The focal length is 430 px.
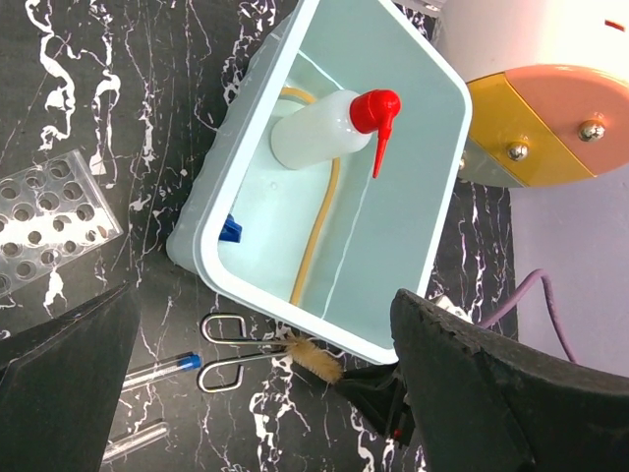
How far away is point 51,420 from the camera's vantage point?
84 mm

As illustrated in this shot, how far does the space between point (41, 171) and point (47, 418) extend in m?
0.28

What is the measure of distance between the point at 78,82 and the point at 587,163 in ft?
1.81

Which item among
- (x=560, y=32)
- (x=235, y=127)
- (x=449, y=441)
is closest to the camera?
(x=449, y=441)

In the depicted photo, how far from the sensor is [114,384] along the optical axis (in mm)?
120

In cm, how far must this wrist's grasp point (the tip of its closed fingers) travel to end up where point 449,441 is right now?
7.4

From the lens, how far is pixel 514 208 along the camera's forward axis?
79.0 cm

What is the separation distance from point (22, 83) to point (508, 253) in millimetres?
738

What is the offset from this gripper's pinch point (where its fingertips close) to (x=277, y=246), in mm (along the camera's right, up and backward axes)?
(-22, 8, -314)

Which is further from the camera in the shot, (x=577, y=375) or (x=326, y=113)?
(x=326, y=113)

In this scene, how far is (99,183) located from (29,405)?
317 millimetres

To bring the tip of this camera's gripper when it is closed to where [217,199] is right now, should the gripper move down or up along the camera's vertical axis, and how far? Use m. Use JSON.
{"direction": "up", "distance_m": 0.043}

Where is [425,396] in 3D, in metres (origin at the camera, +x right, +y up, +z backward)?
(0.030, -0.044, -0.119)

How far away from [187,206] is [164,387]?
0.556 feet

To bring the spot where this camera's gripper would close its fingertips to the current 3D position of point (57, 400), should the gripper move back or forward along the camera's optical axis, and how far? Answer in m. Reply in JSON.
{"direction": "back", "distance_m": 0.062}

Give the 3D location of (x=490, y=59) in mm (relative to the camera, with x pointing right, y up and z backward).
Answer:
(176, 178, -448)

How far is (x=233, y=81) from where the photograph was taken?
1.455ft

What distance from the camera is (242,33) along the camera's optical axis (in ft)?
1.48

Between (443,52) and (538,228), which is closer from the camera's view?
(443,52)

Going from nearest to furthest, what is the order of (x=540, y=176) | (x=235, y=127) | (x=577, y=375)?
(x=577, y=375) < (x=235, y=127) < (x=540, y=176)

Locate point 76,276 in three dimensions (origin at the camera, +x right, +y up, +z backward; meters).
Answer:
(-0.200, -0.034, -0.337)

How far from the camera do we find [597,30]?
0.42 meters

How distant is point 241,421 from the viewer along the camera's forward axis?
0.43m

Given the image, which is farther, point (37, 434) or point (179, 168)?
point (179, 168)

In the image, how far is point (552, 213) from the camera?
0.75 metres

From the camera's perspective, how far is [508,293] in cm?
76.0

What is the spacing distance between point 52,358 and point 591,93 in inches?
19.48
